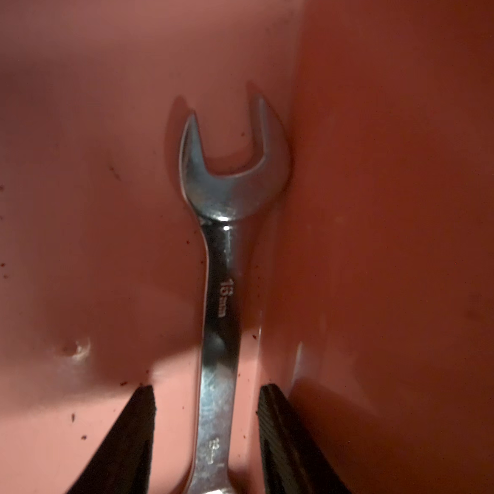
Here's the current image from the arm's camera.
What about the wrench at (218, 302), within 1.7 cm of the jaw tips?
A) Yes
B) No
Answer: B) No
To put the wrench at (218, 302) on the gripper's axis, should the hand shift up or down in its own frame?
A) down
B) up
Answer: B) up
